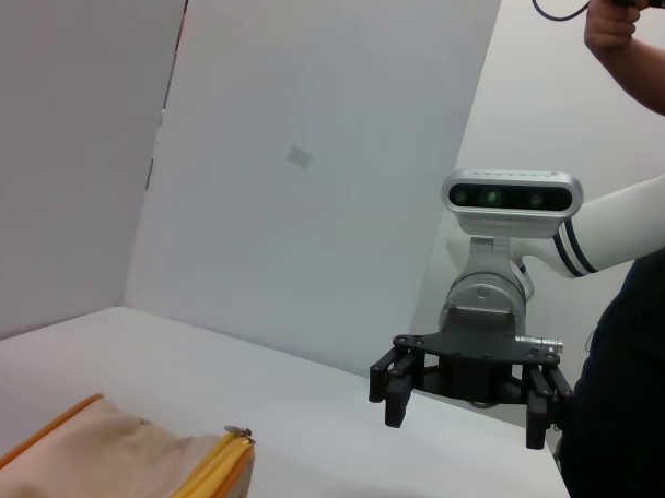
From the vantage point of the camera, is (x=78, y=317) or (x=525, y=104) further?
(x=525, y=104)

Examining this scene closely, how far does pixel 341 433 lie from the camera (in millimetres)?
647

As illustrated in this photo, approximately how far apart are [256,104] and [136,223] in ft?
0.733

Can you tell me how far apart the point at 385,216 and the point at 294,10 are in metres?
0.286

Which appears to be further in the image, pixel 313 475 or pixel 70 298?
pixel 70 298

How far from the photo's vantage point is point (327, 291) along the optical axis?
2.799 ft

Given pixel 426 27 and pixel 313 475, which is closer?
pixel 313 475

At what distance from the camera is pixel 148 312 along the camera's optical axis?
889 mm

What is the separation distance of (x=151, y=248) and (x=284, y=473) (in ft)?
1.461

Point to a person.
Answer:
(642,59)

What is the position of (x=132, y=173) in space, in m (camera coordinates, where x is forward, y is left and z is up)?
(0.846, 0.252, 0.096)

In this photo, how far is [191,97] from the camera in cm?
87.5

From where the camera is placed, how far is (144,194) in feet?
2.909

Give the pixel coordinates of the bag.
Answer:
[96,463]

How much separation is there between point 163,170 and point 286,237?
7.34 inches

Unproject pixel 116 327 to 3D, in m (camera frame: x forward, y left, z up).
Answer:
(0.796, 0.257, -0.093)

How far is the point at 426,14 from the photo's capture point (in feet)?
2.706

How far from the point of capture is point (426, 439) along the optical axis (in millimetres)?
686

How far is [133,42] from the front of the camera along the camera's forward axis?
77.9cm
